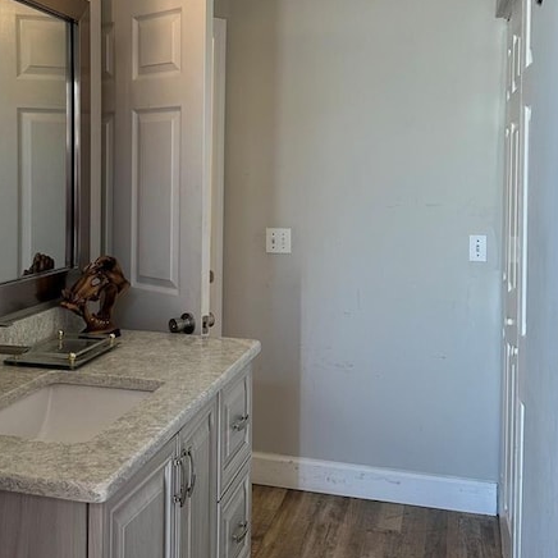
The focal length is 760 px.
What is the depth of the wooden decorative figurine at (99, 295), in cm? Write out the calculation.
Edges: (62, 308), (115, 259)
Actual size: about 21.6 cm
Size in pixels = sqrt((115 - 62)^2 + (308 - 259)^2) = 72 px
Distance from the camera = focal length * actual size / size in pixels = 760 * 21.6 / 72 = 228.0 cm
